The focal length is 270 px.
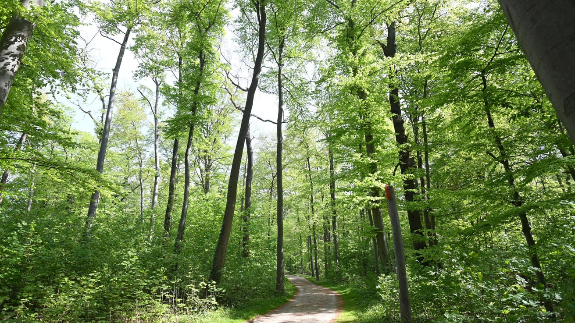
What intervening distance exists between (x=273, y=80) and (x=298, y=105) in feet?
7.55

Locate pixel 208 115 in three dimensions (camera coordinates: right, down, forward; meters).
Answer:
(-4.33, -2.51, 14.97)

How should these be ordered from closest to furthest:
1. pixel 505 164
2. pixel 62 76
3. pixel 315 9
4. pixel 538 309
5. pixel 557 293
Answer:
pixel 557 293
pixel 538 309
pixel 505 164
pixel 62 76
pixel 315 9

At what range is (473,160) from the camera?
468 inches

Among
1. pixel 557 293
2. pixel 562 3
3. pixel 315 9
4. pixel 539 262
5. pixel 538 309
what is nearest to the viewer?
pixel 562 3

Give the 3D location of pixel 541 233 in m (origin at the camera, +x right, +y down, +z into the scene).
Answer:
(5.43, 1.55, 5.85)

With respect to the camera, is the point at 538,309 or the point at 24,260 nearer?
the point at 538,309

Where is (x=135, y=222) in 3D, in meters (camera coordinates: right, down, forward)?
(-6.40, 2.59, 11.41)

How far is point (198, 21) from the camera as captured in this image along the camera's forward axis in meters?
14.9

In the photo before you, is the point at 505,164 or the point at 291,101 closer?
the point at 505,164

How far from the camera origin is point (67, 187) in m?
8.01

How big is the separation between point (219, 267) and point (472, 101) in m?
9.15

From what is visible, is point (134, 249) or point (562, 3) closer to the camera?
point (562, 3)

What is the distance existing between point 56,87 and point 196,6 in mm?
8163

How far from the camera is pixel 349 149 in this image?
1347 centimetres

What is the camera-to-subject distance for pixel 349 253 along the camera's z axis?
2130 cm

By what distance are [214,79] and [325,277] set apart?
19230 millimetres

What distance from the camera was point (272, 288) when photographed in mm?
13463

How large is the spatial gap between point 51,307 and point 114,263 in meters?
2.32

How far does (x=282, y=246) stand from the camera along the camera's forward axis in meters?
13.6

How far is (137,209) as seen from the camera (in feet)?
77.7

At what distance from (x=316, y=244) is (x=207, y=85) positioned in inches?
703

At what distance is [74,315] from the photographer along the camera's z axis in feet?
19.2
